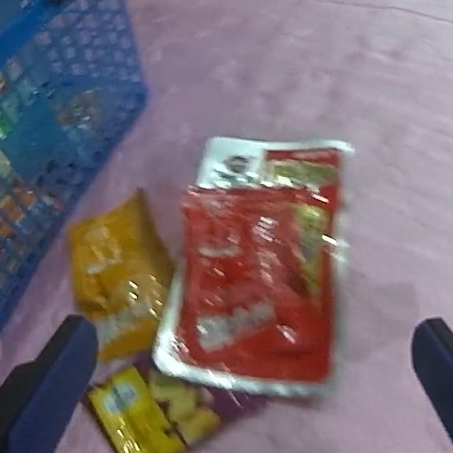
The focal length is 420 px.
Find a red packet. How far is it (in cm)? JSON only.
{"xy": [260, 281], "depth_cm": 18.0}
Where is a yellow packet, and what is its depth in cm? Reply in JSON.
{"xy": [150, 423], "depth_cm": 15.8}
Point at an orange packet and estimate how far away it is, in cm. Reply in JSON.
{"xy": [116, 266], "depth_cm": 20.5}
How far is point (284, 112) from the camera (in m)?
0.26
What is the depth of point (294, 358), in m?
0.17
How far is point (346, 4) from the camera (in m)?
0.32
